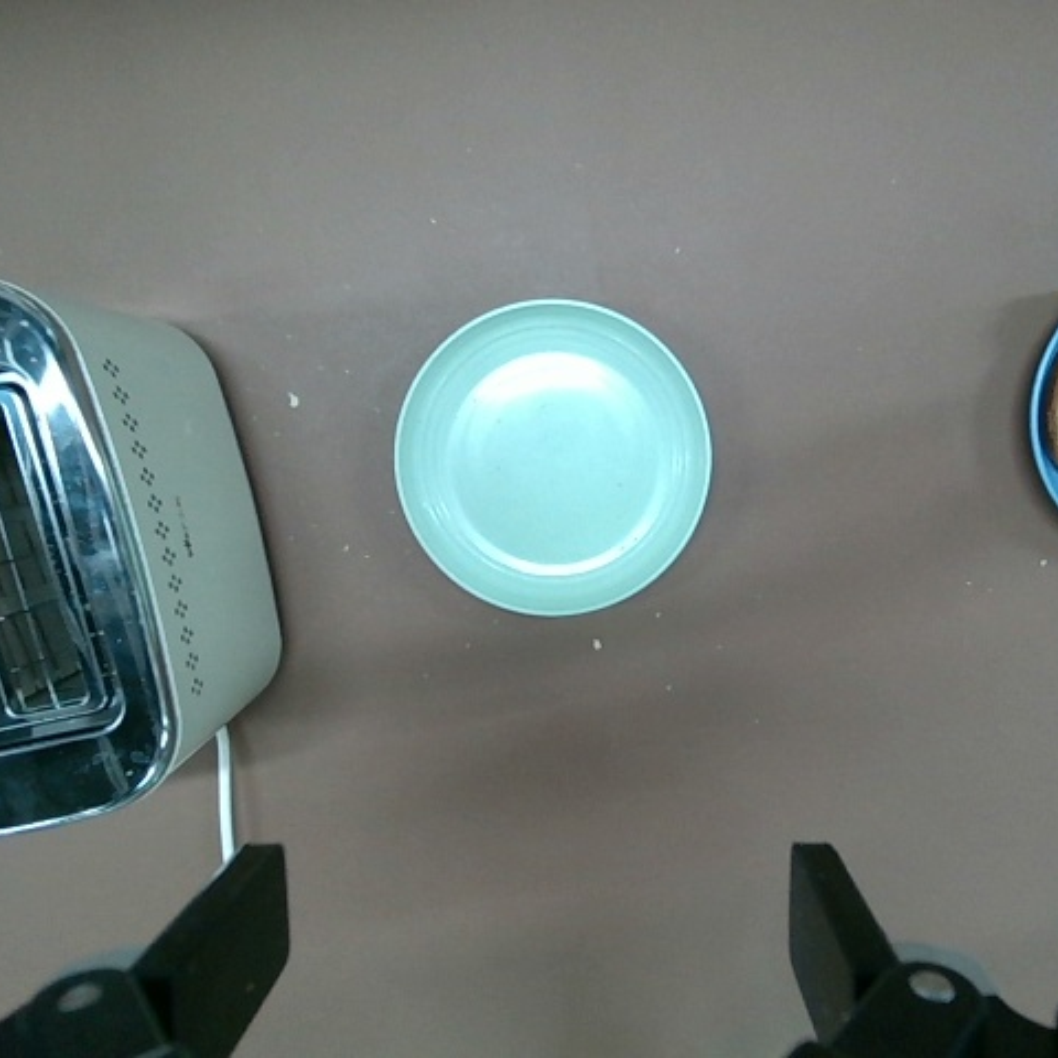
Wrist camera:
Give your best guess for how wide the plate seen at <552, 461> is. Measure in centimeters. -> 20
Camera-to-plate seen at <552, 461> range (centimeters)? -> 56
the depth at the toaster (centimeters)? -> 37
